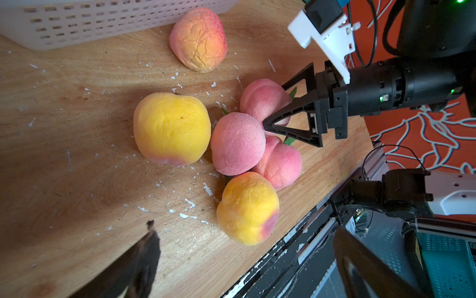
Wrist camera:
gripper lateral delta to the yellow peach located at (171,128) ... left: 6 centimeters
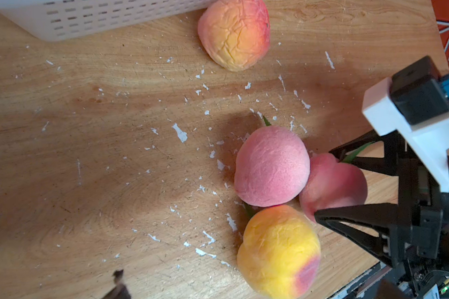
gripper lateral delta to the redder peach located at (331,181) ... right: 9 centimeters
